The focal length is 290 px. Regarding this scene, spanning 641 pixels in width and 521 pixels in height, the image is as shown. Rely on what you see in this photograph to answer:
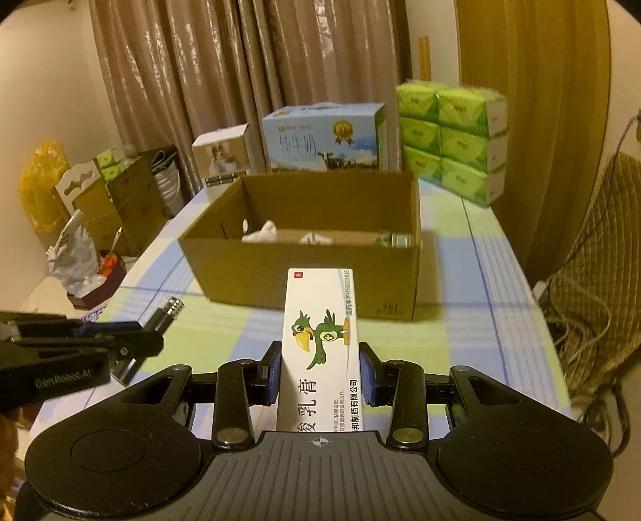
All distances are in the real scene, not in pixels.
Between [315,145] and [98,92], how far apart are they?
1915 millimetres

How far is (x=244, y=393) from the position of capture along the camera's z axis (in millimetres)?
77

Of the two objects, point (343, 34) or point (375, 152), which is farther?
point (343, 34)

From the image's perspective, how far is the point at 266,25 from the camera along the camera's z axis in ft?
3.513

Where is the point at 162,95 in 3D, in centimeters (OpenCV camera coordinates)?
(-91.3, -105.9, 133.1)

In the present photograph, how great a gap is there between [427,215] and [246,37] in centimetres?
132.7

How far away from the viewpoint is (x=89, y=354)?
4.67 inches

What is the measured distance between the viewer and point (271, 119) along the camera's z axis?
626 mm

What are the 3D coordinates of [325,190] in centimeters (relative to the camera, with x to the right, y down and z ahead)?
(1.1, -15.8, 53.0)

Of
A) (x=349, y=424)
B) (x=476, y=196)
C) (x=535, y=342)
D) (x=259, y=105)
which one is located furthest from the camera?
(x=259, y=105)

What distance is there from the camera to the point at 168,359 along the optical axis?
1.324 ft

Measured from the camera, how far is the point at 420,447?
0.181 ft

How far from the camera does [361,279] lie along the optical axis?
0.367m

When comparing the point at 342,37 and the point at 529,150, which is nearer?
the point at 529,150

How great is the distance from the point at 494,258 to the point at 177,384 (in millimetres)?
534

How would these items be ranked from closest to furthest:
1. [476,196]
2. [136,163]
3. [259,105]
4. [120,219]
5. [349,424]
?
[349,424]
[476,196]
[120,219]
[136,163]
[259,105]

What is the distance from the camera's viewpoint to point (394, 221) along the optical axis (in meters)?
0.535

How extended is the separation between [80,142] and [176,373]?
2.148 metres

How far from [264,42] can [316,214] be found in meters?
1.218

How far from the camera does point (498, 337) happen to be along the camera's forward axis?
35.6 centimetres

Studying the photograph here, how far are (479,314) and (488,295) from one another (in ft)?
0.144

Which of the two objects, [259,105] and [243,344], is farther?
[259,105]

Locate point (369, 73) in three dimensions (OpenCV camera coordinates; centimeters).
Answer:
(24.7, -102.6, 124.1)
